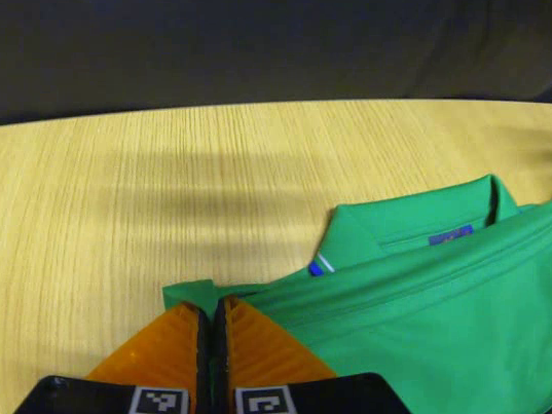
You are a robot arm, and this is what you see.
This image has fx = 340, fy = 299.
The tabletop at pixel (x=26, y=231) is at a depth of 6.1 in.
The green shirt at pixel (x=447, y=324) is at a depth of 6.7 in.
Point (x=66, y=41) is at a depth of 5.8 in.
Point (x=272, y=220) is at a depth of 7.3 in.
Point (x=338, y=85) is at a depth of 9.4 in.
